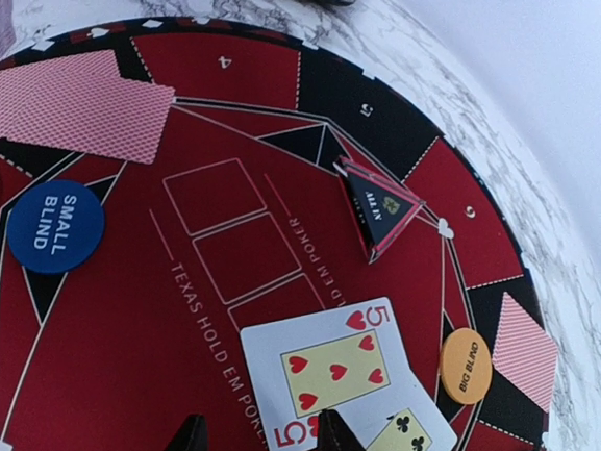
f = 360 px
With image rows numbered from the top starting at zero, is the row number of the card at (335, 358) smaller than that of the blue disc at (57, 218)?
No
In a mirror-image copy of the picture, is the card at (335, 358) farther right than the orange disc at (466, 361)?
Yes
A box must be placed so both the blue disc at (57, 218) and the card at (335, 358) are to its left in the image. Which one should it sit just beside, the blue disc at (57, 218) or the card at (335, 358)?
The card
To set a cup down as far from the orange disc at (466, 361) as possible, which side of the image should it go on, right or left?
Left
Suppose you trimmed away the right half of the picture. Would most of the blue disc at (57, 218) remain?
Yes
